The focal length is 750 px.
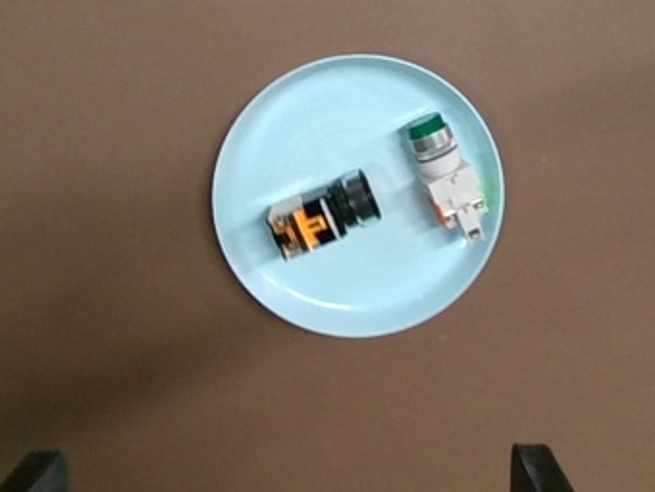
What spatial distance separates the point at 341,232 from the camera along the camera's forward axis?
1.530ft

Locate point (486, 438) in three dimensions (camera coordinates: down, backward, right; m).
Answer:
(0.138, -0.548, 0.115)

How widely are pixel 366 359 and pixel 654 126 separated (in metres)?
0.248

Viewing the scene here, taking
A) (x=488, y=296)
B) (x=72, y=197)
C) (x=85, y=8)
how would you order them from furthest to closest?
(x=488, y=296)
(x=72, y=197)
(x=85, y=8)

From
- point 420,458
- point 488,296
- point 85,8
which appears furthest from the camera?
point 420,458

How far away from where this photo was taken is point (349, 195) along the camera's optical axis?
463mm

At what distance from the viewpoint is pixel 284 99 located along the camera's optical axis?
463 mm

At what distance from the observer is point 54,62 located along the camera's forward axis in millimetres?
454

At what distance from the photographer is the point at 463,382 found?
21.02 inches

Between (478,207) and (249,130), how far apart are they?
0.150 m

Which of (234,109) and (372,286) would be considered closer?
(234,109)

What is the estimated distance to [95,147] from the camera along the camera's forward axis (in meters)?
0.471

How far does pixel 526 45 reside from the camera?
461 millimetres

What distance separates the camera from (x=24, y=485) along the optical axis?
0.137 meters

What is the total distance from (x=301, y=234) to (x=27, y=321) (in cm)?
19.7

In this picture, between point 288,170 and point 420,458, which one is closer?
point 288,170

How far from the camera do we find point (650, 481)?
1.857ft

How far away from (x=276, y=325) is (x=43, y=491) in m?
0.374

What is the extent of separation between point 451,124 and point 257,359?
20.7 cm

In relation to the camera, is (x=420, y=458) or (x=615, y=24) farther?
(x=420, y=458)

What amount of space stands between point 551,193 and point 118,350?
0.310 metres

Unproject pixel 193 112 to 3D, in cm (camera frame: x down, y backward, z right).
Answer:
(-8.4, -46.7, -8.4)

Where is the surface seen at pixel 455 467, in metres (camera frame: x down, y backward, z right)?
(0.160, -0.555, 0.093)
